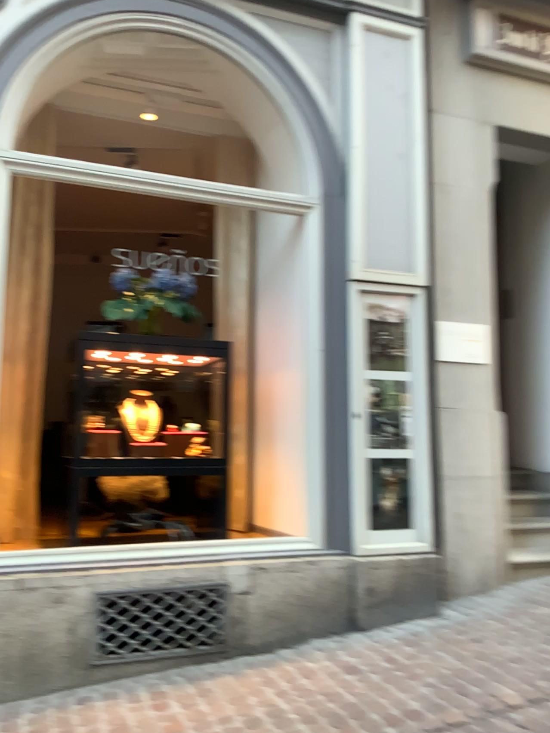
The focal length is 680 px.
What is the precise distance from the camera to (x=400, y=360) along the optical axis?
4323 mm

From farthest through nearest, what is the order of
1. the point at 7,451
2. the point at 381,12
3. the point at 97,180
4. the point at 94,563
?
the point at 381,12 > the point at 7,451 > the point at 97,180 > the point at 94,563

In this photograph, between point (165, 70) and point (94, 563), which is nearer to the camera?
point (94, 563)

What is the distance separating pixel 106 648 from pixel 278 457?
4.90ft

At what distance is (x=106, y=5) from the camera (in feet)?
12.2

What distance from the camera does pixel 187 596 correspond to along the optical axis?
3.48m

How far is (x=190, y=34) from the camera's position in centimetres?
377

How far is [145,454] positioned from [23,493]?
0.76 m

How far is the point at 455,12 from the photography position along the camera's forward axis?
4.34 meters

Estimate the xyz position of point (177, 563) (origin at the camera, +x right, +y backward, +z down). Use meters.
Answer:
(-0.50, -3.52, 1.01)

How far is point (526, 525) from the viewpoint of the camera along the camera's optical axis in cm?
442

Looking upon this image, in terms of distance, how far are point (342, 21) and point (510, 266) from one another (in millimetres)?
1998

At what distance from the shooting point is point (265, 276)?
4.59 meters

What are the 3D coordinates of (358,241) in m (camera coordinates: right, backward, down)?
(0.50, -4.11, -0.75)

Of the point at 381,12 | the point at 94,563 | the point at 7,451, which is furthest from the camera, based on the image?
the point at 381,12

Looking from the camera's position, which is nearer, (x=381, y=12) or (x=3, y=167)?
(x=3, y=167)

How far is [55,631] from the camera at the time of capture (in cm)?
323

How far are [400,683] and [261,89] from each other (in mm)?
3307

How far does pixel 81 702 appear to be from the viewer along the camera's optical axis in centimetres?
303

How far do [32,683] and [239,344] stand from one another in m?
2.26

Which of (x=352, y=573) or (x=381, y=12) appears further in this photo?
(x=381, y=12)

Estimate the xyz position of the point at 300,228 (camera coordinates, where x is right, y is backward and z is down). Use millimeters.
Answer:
(157, -4186, -849)

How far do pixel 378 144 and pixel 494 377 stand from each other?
1696mm
